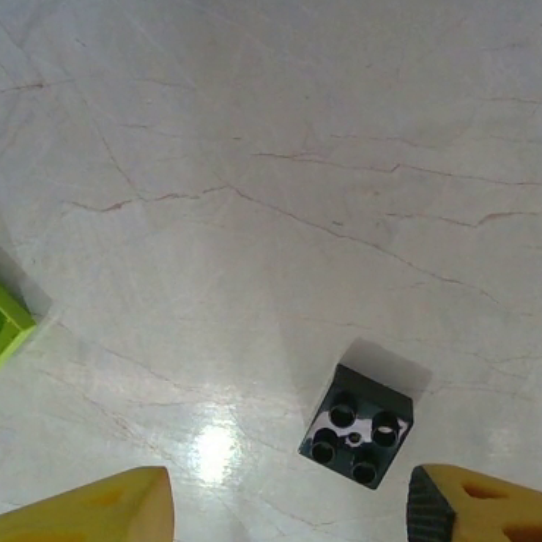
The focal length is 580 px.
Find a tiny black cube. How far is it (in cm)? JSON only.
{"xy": [362, 424], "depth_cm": 20.4}
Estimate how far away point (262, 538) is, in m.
0.243
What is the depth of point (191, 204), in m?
0.217
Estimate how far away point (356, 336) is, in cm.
21.6
